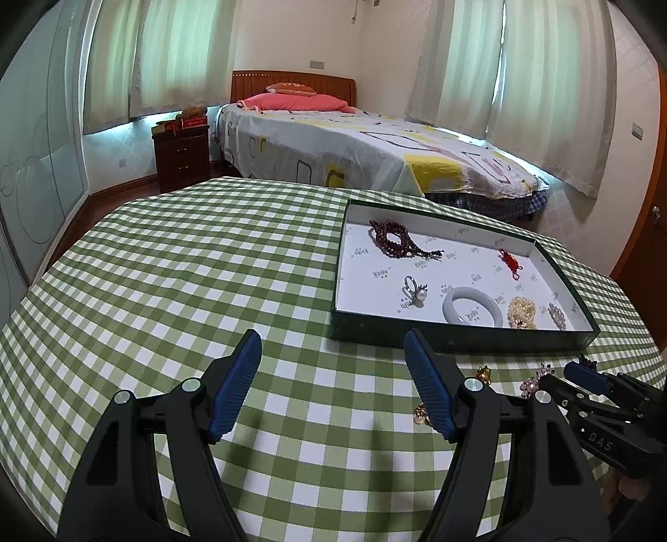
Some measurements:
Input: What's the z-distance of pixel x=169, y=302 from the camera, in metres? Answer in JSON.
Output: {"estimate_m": 0.207}
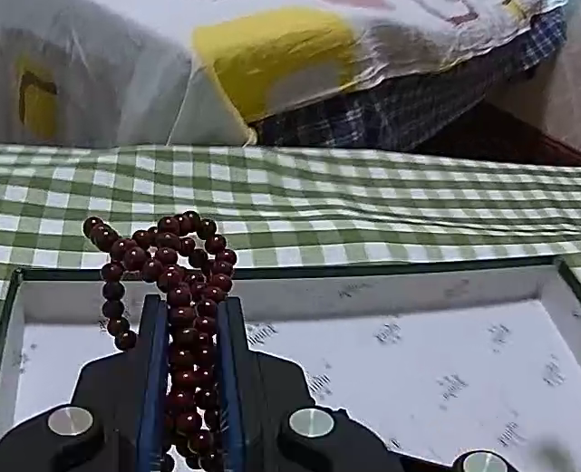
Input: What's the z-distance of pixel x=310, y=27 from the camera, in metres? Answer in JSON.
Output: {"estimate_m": 0.520}
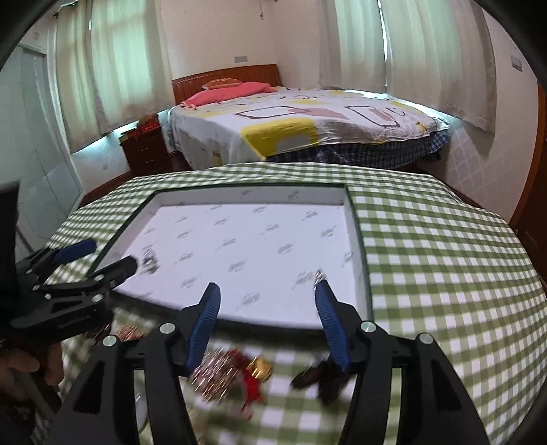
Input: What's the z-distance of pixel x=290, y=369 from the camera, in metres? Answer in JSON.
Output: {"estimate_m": 0.146}
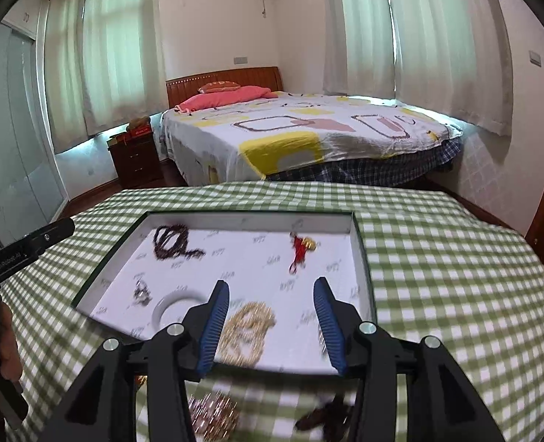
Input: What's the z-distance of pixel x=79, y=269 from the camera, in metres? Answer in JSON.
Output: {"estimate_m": 0.284}
